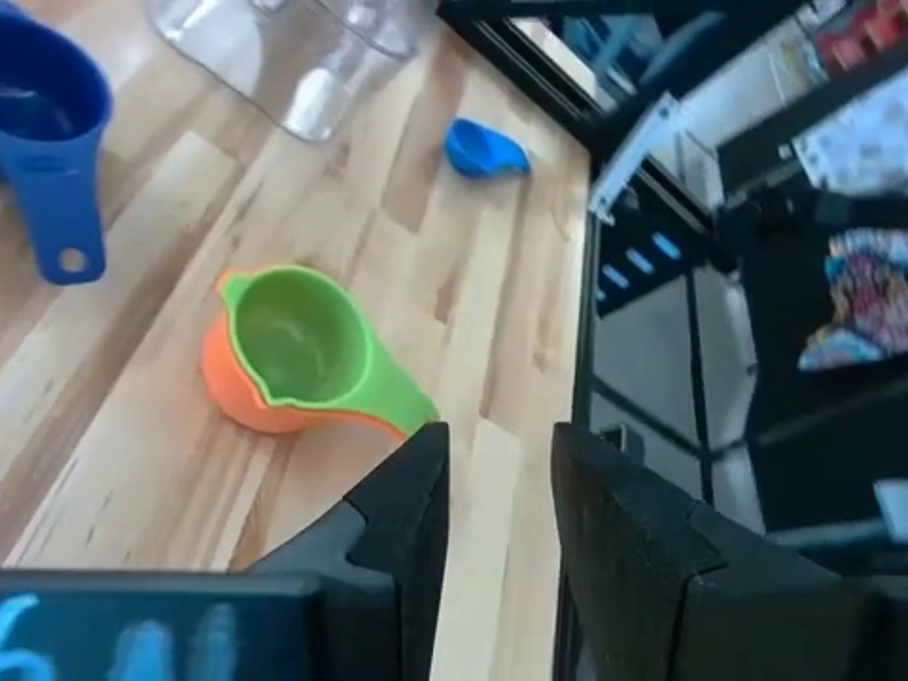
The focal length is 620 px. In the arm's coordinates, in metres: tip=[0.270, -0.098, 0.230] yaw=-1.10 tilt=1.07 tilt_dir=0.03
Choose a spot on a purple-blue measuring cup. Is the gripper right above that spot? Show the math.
Purple-blue measuring cup: at (14, 82)
Going straight down, the gripper lands at: (141, 623)
Offset right in the picture ≈ -0.136 m
Offset up in the picture ≈ 0.249 m
Picture right, in the arm's axes = (cos(yaw), sin(yaw)) = (cos(-1.10), sin(-1.10)) = (0.454, -0.891)
Picture up, in the arm's axes = (-sin(yaw), cos(yaw)) = (0.891, 0.454)
Move = offset right × picture right + offset up × picture up = -0.136 × (0.454, -0.891) + 0.249 × (0.891, 0.454) = (0.160, 0.234) m
Goal = tip + move = (0.270, -0.098) + (0.160, 0.234) = (0.430, 0.136) m
Distance to move = √(0.160² + 0.234²) = 0.283 m
Lined up (within 0.02 m)? 0.283 ≥ 0.02, so no
